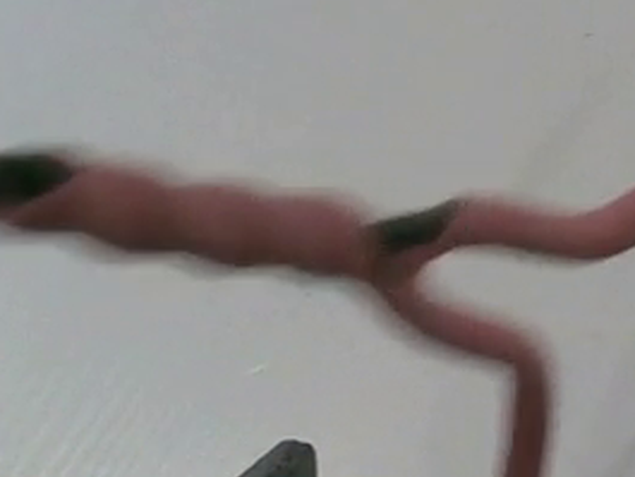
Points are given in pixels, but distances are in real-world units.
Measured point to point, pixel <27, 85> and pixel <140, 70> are 1.3 inches apart.
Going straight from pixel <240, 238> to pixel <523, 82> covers 3.2 inches.
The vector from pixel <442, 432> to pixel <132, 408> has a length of 3.4 inches.
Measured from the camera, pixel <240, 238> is 10.4 inches away.
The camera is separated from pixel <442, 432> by 9.9 inches.
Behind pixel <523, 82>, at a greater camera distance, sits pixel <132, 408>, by 2.3 inches.
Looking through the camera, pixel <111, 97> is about 10.6 inches away.
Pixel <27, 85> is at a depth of 10.9 inches.
